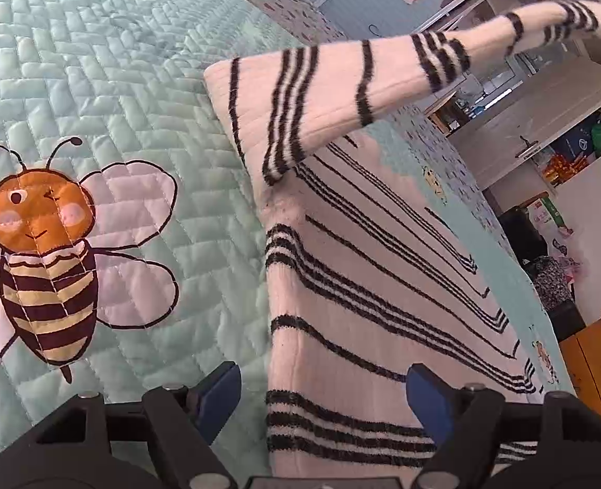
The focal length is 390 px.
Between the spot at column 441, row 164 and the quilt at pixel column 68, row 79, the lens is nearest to the quilt at pixel column 68, row 79.
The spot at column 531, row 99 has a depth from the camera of 262 centimeters.
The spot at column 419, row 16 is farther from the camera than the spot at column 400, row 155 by 129 centimeters.
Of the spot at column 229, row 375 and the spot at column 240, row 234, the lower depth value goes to the spot at column 229, row 375.
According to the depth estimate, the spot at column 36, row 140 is 14 centimeters from the camera.
